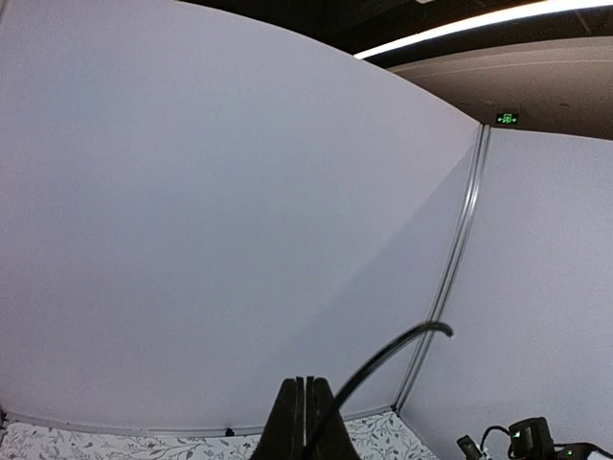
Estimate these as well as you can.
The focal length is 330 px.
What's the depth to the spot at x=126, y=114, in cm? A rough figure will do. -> about 49 centimeters
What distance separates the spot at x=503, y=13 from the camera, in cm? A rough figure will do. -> about 154 centimeters
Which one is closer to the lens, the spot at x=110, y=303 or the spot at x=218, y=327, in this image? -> the spot at x=110, y=303
